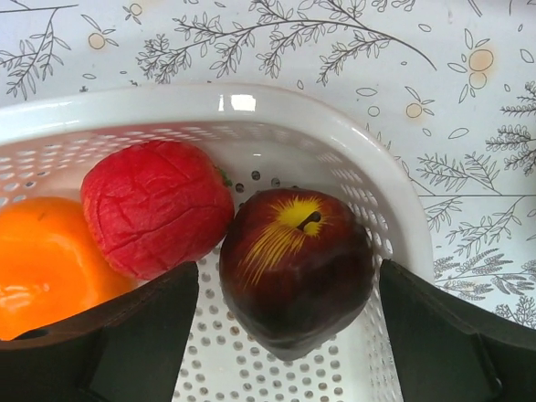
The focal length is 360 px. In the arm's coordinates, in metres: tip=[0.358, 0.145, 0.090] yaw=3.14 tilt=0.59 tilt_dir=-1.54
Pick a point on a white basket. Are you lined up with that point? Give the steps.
White basket: at (219, 372)
Where the gripper would land: (288, 269)
Error right in the image ≈ -0.052 m
Error up in the image ≈ -0.111 m
Image right, in the arm's axes = (cos(yaw), sin(yaw)) = (cos(3.14), sin(3.14)) = (-1.000, 0.002)
Image up, in the arm's axes = (-sin(yaw), cos(yaw)) = (-0.002, -1.000)
Move = error right × image right + error up × image up = -0.052 × (-1.000, 0.002) + (-0.111) × (-0.002, -1.000) = (0.052, 0.111) m
Goal = tip + move = (0.358, 0.145) + (0.052, 0.111) = (0.410, 0.256) m
Length of the move = √(0.052² + 0.111²) = 0.123 m
Lined up (within 0.02 m)? 0.123 ≥ 0.02, so no
